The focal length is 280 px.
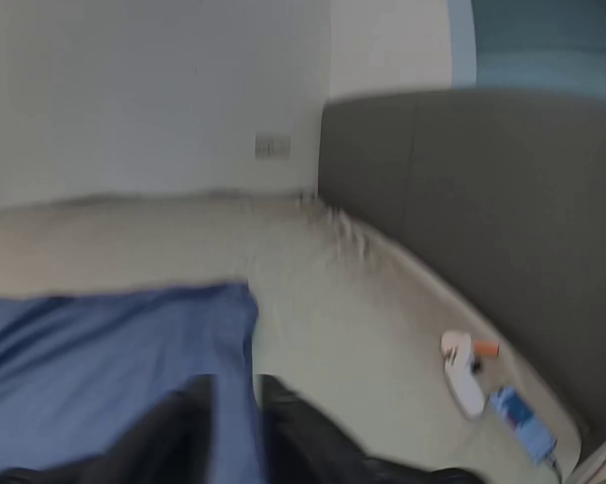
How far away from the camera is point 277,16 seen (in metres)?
1.107

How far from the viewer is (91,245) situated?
2.160 feet

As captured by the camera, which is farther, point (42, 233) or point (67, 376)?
point (42, 233)

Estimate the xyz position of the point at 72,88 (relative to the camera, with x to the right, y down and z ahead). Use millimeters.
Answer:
(-1052, -784, 899)

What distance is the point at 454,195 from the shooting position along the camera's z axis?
0.607 metres

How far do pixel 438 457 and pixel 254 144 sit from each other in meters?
1.349

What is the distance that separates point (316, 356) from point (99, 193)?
1330mm

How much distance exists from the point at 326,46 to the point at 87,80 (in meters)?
1.202

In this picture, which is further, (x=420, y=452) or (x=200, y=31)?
(x=200, y=31)

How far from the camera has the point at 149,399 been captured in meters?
0.282

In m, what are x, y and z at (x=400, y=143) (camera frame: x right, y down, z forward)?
(0.297, -0.286, 0.780)

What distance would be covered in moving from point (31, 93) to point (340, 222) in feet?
5.352

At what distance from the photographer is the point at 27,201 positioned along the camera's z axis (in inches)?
38.68

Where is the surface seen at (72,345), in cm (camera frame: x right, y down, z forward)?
(-36.2, 16.7, 32.1)

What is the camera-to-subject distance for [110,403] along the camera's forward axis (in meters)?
0.257

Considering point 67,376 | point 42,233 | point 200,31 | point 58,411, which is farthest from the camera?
point 200,31

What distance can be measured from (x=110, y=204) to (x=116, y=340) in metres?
0.946

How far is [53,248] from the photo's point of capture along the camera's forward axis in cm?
60.7

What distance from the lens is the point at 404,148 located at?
766 mm

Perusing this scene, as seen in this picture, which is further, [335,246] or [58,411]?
[335,246]

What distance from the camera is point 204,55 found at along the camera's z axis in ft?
3.540

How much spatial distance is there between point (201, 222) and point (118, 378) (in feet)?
2.266

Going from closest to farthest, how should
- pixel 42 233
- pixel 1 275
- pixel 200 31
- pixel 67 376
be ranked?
pixel 67 376 → pixel 1 275 → pixel 42 233 → pixel 200 31
